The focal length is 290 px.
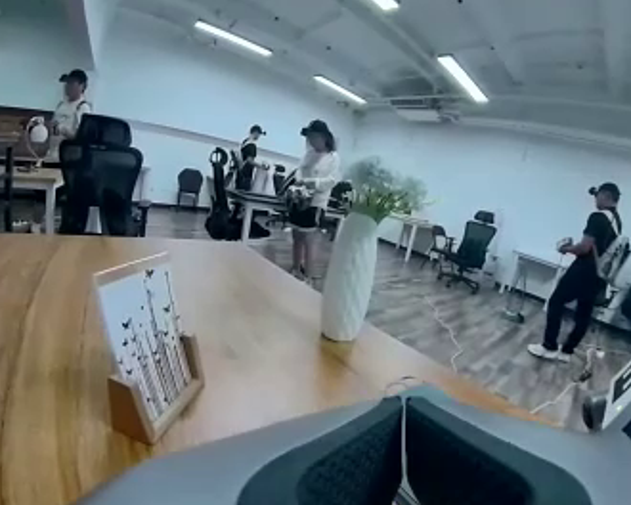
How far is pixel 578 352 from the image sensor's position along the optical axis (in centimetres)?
204.5

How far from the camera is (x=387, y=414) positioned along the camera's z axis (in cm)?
8.8

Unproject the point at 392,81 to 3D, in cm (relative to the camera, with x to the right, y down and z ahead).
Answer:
(142.1, -355.2, 530.6)

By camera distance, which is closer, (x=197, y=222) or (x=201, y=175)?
(x=197, y=222)

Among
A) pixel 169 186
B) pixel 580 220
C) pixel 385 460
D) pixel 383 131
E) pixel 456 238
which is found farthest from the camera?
pixel 383 131

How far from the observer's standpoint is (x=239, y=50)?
4.868 meters

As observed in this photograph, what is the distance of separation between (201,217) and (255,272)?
194.15 inches

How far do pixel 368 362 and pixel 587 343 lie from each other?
3.589m

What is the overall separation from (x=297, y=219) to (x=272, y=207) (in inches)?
13.07

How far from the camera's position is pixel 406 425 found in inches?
3.59

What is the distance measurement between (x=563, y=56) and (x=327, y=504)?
16.698 ft

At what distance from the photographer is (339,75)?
5.310 metres

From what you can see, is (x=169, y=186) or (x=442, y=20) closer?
(x=442, y=20)

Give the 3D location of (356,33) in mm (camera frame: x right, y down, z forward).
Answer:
(468, -3531, 4029)

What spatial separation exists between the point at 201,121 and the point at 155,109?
82.6 centimetres

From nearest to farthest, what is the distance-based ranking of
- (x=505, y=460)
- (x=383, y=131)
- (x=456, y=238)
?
(x=505, y=460) → (x=456, y=238) → (x=383, y=131)

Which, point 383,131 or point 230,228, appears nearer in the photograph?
point 230,228

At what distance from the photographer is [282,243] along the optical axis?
427.8 cm

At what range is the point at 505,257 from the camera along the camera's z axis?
406.8cm

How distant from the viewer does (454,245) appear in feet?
14.989

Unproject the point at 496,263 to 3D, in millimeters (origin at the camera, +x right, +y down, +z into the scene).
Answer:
(2997, 168, 4188)

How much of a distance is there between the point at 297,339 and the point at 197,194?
564.4 cm

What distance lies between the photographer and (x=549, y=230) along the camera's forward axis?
356.0cm
